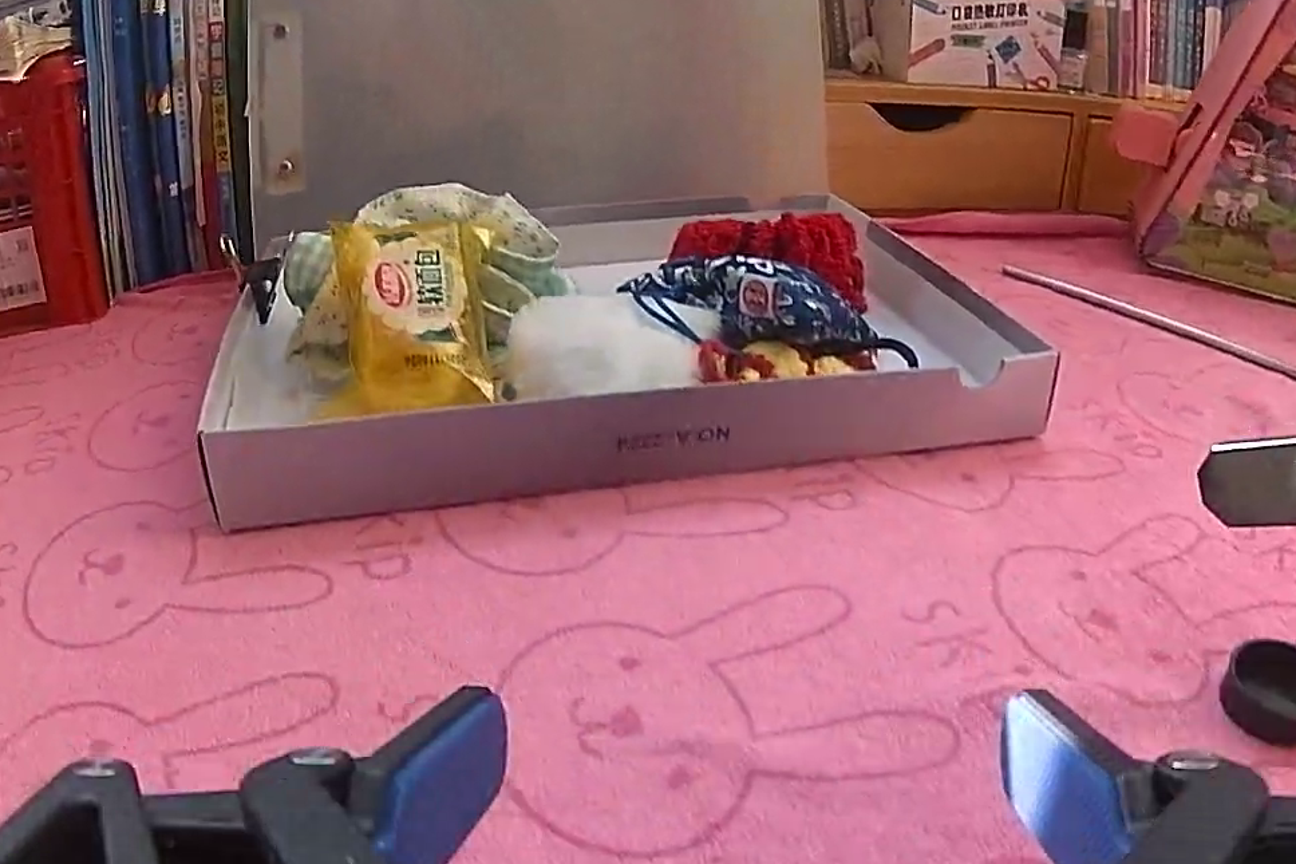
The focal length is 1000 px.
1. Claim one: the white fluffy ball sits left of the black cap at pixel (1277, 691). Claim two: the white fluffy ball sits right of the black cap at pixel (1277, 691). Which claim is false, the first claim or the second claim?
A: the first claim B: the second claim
B
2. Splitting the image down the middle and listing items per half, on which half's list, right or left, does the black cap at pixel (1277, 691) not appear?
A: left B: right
A
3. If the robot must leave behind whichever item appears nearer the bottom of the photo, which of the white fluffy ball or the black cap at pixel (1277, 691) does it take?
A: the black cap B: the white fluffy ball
B
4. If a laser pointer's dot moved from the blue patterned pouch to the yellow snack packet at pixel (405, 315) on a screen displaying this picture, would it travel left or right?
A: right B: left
B
